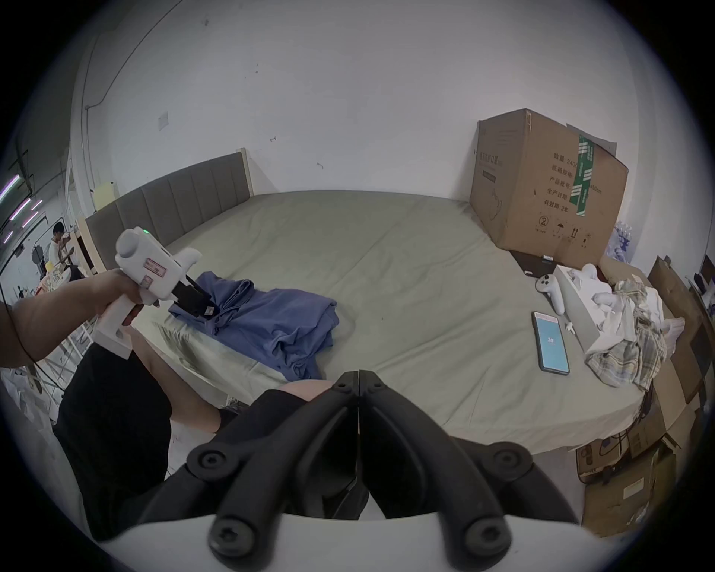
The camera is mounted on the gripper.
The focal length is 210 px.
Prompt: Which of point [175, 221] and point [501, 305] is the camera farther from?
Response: point [175, 221]

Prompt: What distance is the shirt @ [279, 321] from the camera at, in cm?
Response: 32.5

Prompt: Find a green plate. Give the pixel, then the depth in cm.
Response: not in view

